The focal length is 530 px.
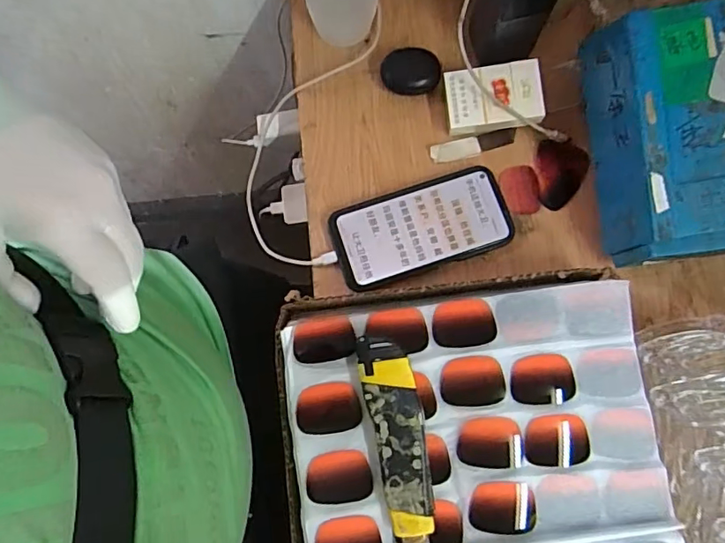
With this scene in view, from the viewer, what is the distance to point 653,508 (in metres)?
0.390

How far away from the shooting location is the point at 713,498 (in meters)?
0.433

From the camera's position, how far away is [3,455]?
211 millimetres

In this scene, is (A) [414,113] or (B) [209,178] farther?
(B) [209,178]

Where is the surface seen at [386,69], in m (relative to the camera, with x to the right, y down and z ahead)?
(0.024, -0.201, 0.527)

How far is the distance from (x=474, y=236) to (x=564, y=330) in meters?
0.128

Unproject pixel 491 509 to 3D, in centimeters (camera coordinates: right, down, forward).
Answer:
(9.6, 17.6, 39.3)

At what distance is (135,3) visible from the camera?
0.606 m

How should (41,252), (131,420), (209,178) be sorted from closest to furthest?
(131,420) < (41,252) < (209,178)

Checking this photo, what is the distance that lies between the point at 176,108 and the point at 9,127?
0.600 meters

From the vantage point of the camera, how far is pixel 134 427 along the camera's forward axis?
0.292m

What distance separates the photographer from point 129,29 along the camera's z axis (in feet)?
2.134

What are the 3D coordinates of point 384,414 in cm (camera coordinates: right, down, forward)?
(1.6, 10.4, 38.4)

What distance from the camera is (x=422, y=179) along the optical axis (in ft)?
1.706

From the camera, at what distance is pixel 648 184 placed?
413 millimetres

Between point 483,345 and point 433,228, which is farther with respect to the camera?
point 433,228

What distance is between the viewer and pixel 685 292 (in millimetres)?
500

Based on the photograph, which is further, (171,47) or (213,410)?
(171,47)

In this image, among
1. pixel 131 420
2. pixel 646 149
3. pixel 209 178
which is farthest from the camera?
pixel 209 178

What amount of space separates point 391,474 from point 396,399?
5.3 centimetres

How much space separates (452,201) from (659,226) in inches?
6.90

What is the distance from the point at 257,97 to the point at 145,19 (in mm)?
202

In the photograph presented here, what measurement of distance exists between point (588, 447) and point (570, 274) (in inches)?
5.37
